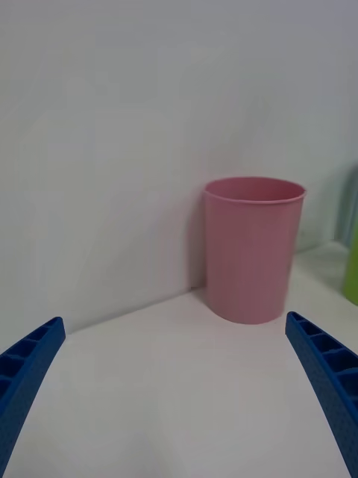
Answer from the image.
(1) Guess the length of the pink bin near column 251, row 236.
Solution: It's 26.7 centimeters long.
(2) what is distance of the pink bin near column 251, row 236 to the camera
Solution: Roughly 44.2 centimeters.
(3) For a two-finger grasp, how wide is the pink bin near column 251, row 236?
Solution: About 14.5 centimeters, judging by the image.
